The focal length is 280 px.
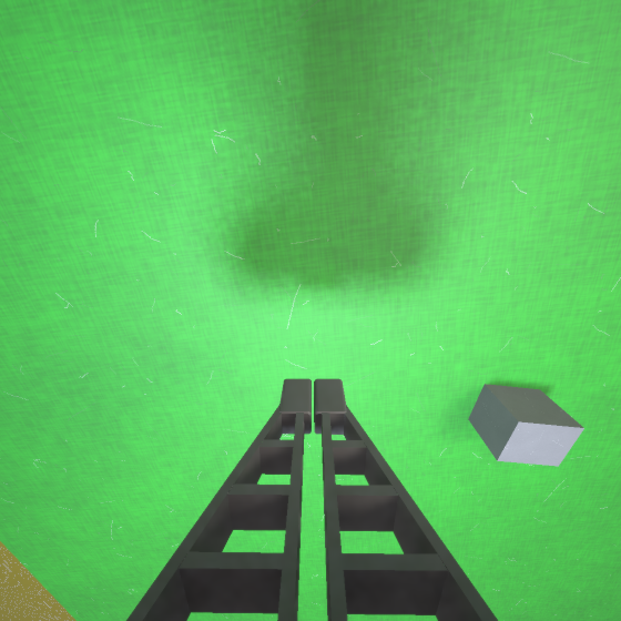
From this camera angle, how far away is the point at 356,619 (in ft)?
1.127

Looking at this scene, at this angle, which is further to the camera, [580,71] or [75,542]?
[75,542]

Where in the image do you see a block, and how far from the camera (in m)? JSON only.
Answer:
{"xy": [523, 425], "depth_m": 0.172}

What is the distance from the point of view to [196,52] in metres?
0.128

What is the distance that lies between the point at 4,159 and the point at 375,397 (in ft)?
0.842

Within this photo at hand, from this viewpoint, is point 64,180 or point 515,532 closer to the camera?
point 64,180

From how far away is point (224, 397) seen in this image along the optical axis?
8.14 inches

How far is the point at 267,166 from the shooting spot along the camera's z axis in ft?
0.482

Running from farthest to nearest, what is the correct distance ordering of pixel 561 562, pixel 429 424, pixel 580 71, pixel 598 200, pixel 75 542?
pixel 561 562, pixel 75 542, pixel 429 424, pixel 598 200, pixel 580 71

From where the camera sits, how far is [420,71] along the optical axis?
132mm

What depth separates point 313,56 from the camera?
12.9 cm

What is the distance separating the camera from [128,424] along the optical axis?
216 millimetres

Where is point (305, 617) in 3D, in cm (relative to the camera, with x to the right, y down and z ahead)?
(-0.6, 36.9, 34.0)

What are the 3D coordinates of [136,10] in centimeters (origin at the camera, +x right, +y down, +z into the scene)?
(-7.5, -13.0, 12.2)

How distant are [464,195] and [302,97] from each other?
0.321ft

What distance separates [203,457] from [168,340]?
0.359 ft

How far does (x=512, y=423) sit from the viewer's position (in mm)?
175

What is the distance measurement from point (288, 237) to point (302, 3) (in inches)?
3.92
